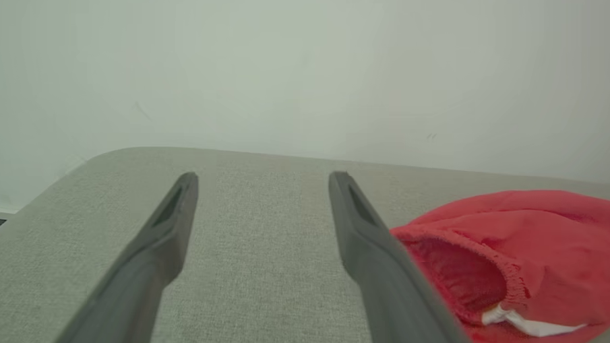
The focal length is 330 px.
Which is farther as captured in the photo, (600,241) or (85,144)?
(85,144)

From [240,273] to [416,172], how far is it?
31.6 cm

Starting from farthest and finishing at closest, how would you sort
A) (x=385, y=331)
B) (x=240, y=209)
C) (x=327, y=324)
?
(x=240, y=209) → (x=327, y=324) → (x=385, y=331)

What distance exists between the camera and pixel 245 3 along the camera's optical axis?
55.8 cm

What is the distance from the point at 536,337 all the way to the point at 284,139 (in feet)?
1.630

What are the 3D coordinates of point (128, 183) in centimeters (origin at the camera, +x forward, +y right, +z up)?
(38.7, -22.2, -1.5)

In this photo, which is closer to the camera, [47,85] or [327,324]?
[327,324]

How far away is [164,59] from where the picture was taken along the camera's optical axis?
1.922 feet

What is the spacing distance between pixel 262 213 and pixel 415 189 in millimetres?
205

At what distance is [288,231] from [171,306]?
129 mm

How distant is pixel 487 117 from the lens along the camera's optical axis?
0.662 metres

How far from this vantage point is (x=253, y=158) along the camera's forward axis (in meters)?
0.477

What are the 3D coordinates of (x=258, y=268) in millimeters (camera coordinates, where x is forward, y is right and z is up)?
(277, -40, -83)

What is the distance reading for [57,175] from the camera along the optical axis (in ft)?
2.199

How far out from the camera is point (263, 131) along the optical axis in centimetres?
65.2

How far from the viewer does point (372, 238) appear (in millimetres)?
84

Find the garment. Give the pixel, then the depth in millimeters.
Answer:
(542, 261), 283 millimeters

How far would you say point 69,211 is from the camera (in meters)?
0.326
